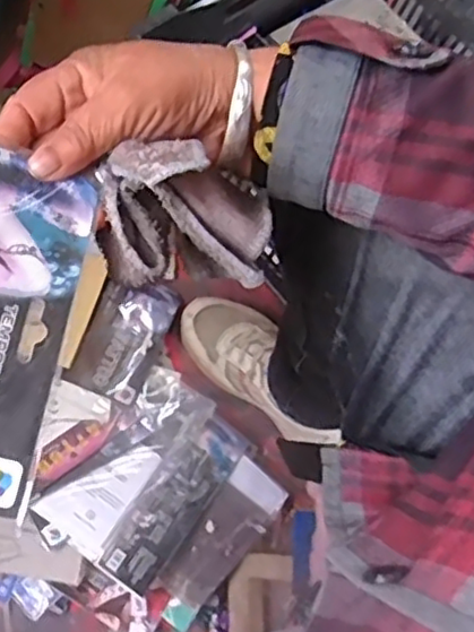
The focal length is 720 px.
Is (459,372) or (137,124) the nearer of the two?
(137,124)

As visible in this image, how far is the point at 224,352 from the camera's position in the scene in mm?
791

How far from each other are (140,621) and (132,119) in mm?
556

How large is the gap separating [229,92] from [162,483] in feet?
1.655

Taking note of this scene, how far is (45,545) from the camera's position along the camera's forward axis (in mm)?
689

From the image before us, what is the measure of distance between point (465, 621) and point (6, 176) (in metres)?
0.248

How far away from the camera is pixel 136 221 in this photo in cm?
33.3

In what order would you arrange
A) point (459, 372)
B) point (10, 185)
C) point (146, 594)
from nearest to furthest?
1. point (10, 185)
2. point (459, 372)
3. point (146, 594)

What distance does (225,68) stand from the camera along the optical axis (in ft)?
1.093

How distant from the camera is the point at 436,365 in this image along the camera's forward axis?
0.435 m

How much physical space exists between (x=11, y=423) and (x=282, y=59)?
0.680 ft

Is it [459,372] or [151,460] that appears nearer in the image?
[459,372]

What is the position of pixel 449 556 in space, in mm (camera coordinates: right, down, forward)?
(73, 84, 272)

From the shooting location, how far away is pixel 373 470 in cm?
43.7

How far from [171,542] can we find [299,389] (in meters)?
0.200

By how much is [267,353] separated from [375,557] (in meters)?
0.463

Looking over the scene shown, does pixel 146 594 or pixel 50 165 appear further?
pixel 146 594

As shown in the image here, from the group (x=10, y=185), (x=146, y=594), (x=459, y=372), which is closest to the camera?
(x=10, y=185)

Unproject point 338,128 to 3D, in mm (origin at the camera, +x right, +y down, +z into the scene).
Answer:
(45, -87, 334)

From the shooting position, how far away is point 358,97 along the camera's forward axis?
33.3cm

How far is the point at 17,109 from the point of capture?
1.051ft

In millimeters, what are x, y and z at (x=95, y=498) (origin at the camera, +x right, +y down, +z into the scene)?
(-144, 182, 717)

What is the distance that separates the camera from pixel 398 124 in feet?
1.090
